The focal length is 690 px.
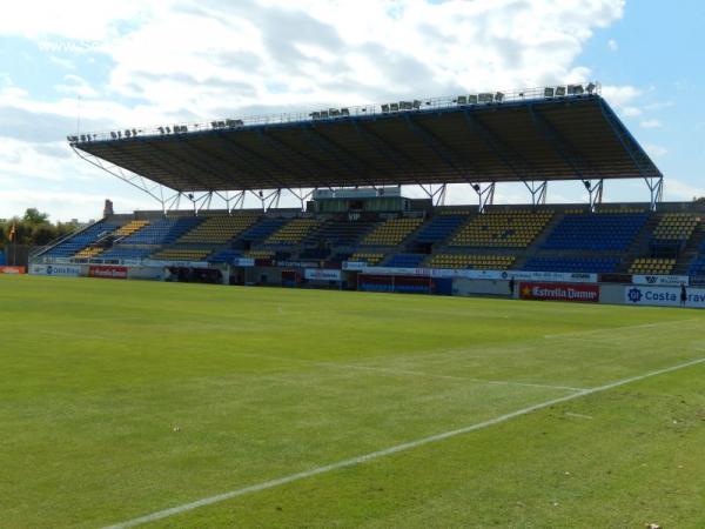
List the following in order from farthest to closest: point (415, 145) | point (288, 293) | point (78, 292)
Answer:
point (415, 145), point (288, 293), point (78, 292)

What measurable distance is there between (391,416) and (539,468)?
283cm

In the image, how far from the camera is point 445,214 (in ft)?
260

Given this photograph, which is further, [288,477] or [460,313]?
[460,313]

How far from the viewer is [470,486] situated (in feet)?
22.7

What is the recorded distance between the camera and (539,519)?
240 inches

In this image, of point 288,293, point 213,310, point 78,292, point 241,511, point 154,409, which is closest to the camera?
point 241,511

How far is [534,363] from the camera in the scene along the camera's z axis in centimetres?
1653

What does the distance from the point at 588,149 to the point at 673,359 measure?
48.4m

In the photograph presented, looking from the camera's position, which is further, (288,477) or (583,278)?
(583,278)

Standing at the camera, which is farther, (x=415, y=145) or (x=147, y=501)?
(x=415, y=145)

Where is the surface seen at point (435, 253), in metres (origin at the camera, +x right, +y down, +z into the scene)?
(8.61, -1.16, 71.81)

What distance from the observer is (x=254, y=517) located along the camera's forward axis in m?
5.87

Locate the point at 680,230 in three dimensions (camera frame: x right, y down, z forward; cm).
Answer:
(2947, -301, 6200)

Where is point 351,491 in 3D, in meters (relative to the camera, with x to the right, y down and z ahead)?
(-0.01, 2.18, 6.62)

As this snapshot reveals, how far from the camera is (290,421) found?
31.3ft

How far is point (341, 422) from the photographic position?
9539 millimetres

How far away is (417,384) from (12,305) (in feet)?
84.2

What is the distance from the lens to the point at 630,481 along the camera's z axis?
7246mm

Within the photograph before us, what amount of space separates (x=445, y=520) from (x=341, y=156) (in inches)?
2810

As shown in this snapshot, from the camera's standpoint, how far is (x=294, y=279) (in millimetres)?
75750

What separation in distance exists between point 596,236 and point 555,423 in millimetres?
59332

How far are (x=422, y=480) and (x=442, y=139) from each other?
62207 millimetres
